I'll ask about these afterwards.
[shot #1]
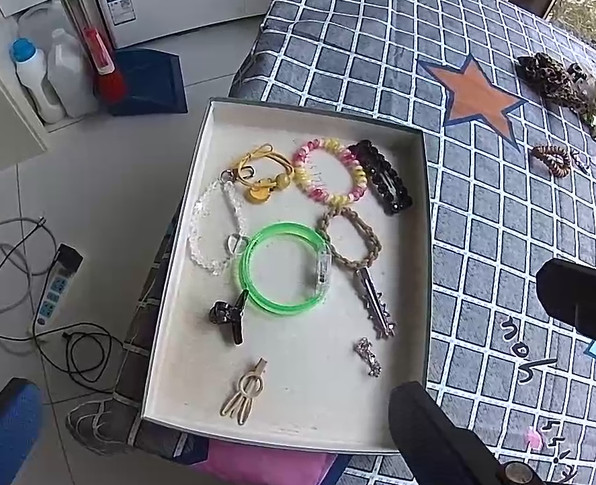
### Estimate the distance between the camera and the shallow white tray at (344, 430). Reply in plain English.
It's roughly 31.4 cm from the lens.

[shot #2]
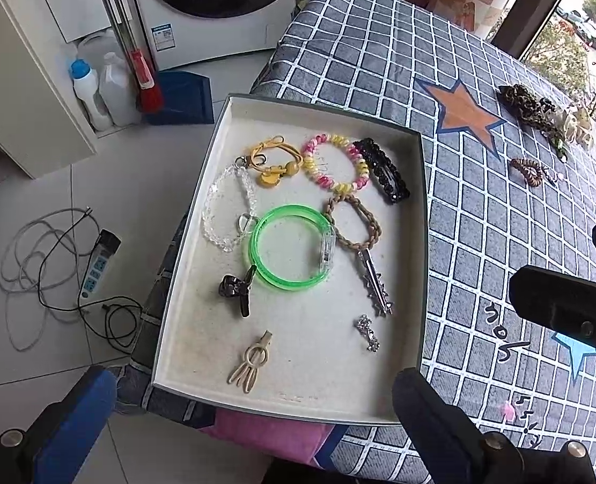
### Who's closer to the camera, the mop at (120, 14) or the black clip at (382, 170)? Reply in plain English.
The black clip is the nearer one.

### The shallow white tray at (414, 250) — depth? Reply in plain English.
The camera is 31.0 cm from the shallow white tray at (414, 250).

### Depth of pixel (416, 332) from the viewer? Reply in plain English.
The depth is 27.0 cm.

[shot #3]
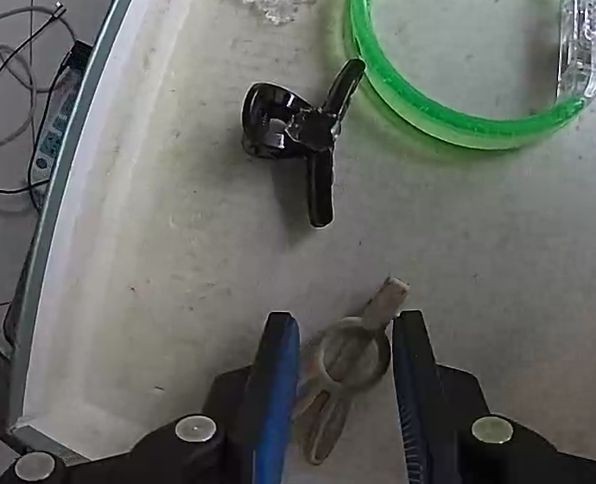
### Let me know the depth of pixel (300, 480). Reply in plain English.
It's roughly 13.8 cm from the lens.

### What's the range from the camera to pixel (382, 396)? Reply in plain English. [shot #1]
It's 32.7 cm away.

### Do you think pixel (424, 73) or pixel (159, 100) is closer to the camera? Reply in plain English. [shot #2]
Closer: pixel (424, 73)

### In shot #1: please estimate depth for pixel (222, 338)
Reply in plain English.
It's about 32.8 cm away.

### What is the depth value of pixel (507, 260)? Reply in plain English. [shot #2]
The camera is 34.1 cm from pixel (507, 260).

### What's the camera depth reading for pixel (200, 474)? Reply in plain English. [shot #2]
Maybe 67.2 cm.

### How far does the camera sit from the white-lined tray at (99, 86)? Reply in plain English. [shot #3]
Approximately 12.3 cm.

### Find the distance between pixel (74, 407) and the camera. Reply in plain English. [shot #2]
The camera is 6.8 cm from pixel (74, 407).

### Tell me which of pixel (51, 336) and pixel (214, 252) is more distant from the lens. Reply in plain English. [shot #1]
Pixel (51, 336) lies farther out.

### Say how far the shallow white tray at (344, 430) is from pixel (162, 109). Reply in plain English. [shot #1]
Around 100.3 cm.

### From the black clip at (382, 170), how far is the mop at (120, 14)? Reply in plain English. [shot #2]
Roughly 83.6 cm.

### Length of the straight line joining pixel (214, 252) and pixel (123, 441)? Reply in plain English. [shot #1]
18.2 cm or so.

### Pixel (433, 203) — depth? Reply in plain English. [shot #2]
About 35.0 cm.

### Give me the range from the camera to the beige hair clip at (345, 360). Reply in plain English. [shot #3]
13.7 cm, roughly.

